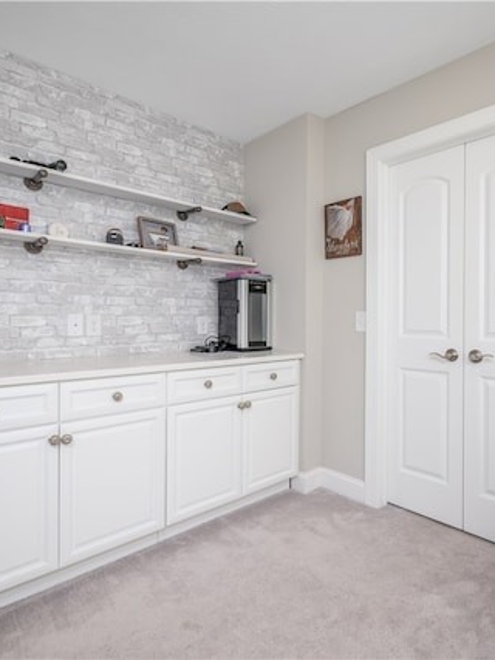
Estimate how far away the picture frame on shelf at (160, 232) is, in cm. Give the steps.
Edges: (137, 232), (177, 232)
True span ≈ 24.5 cm
Span in pixels = 177 - 137 = 40 px
Focal length ≈ 430 px
Distance from the camera = focal length × true span / span in pixels = 430 × 24.5 / 40 = 263.4 cm
